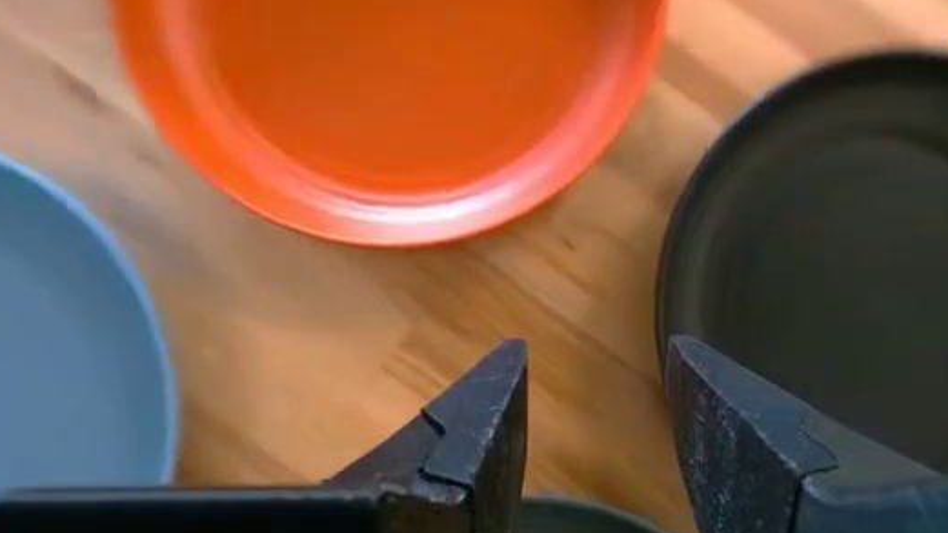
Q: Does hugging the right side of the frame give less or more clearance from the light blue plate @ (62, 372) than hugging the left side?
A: More
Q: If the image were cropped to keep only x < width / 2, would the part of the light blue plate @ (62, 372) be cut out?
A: No
